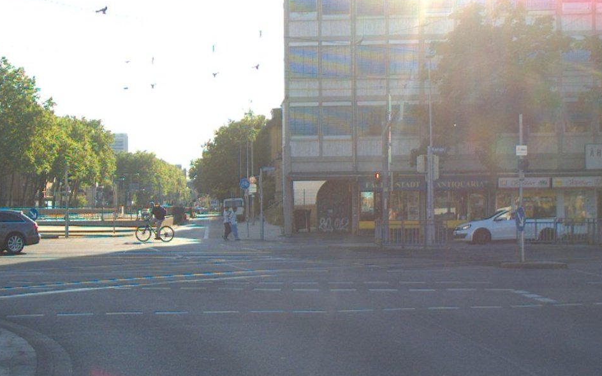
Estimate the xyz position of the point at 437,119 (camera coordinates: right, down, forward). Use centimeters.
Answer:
(688, -329, 5282)

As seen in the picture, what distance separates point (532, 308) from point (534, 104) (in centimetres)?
4123

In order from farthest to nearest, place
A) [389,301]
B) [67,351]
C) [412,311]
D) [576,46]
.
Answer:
[576,46]
[389,301]
[412,311]
[67,351]

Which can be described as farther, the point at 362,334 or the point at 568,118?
the point at 568,118

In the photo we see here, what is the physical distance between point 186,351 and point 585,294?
29.8 ft

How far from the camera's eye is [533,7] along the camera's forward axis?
5568 cm

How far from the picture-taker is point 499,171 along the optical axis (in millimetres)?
53707

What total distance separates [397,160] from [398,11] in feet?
24.9

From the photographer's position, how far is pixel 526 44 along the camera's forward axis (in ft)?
164

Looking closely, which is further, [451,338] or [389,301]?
[389,301]

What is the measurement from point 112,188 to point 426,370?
49.6 metres

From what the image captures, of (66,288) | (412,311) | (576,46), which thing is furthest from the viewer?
(576,46)

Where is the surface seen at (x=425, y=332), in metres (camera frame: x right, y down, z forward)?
(1.53, 1.70, 12.82)

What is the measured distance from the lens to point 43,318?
1386cm

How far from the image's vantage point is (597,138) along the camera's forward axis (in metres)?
55.6

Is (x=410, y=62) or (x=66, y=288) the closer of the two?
(x=66, y=288)

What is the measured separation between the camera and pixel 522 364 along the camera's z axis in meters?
10.3

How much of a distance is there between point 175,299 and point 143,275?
19.9 feet

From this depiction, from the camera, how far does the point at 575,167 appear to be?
55.6 meters

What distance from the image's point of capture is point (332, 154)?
55628 millimetres

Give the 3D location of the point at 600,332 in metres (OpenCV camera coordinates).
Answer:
(3.63, 1.68, 12.79)

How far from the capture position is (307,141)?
183ft

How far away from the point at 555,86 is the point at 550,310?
42012 mm
